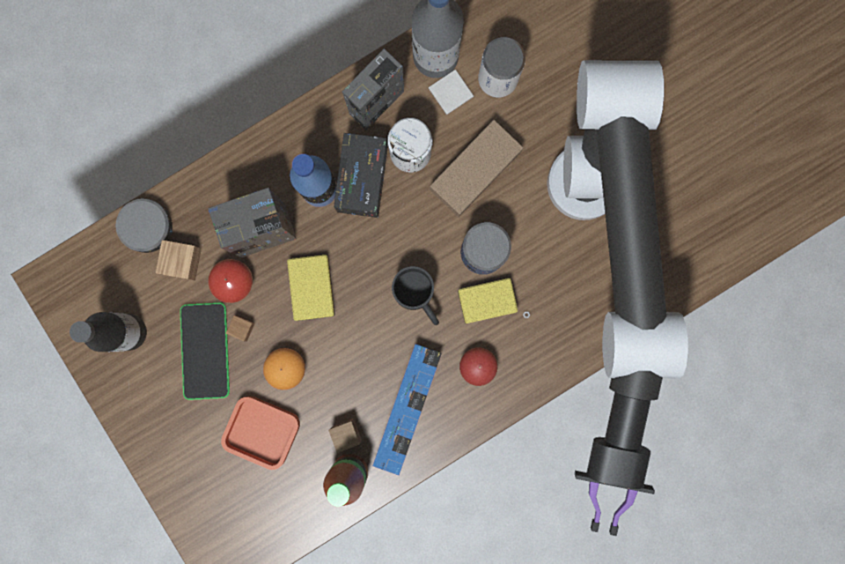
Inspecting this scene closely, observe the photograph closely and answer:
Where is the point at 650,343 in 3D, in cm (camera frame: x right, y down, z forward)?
(30.9, 8.3, 135.8)

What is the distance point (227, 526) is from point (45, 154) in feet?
3.629

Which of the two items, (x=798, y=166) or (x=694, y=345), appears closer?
(x=798, y=166)

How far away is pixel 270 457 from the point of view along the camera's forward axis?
1.614m

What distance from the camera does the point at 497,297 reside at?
1.598 meters

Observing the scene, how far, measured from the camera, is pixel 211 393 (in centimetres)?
161.4

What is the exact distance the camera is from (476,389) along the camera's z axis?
63.89 inches

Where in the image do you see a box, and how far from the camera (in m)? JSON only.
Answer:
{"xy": [361, 175], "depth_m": 1.568}

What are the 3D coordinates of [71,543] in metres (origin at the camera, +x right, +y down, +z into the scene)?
(-0.786, 0.585, 2.237)

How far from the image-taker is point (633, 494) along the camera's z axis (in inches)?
55.94

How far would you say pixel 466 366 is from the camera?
157.5 cm

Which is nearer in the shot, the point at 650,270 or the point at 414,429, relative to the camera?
the point at 650,270

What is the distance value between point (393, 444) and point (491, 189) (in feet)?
1.455

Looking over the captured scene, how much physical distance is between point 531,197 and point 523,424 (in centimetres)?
76.7

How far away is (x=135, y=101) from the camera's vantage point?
2.291 m

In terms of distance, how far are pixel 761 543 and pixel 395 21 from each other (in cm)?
144.4

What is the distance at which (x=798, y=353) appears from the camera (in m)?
2.261
